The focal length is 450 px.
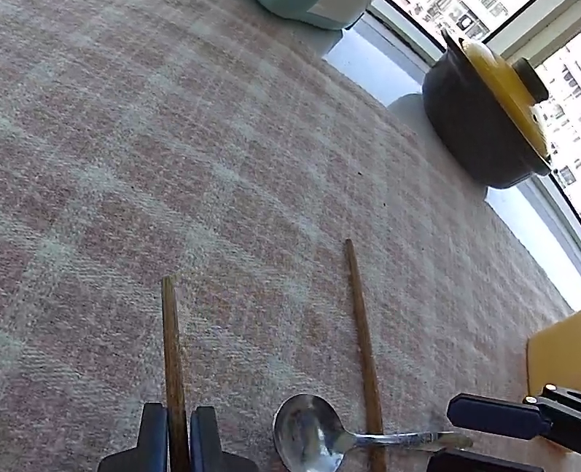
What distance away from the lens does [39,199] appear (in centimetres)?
14.4

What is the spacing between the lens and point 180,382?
0.125 metres

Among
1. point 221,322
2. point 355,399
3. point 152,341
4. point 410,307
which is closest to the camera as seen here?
point 152,341

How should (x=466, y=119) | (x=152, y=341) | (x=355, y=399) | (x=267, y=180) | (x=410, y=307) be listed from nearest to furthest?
(x=152, y=341) < (x=355, y=399) < (x=267, y=180) < (x=410, y=307) < (x=466, y=119)

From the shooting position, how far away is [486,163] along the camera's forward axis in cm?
41.9

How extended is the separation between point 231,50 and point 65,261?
185mm

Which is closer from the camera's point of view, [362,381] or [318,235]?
[362,381]

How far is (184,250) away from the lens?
0.173m

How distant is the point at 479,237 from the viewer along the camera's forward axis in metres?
0.370

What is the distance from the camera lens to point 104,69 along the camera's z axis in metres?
0.197

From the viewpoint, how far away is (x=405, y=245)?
0.915 ft

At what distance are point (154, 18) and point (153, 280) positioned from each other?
0.175m

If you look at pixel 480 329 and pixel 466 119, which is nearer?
pixel 480 329

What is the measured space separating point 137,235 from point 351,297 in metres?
0.110

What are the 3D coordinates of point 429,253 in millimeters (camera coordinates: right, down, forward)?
(94, 9, 295)

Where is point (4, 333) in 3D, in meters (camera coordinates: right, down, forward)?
(-0.087, 0.028, 0.115)

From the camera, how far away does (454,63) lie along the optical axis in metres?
0.399

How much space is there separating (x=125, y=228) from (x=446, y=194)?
283 mm

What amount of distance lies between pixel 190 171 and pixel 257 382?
96mm

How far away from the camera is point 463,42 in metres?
0.412

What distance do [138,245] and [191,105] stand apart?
9.2 centimetres

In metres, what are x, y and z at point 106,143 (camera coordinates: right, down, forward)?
(-0.075, -0.041, 0.176)

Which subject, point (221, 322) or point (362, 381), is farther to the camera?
point (362, 381)
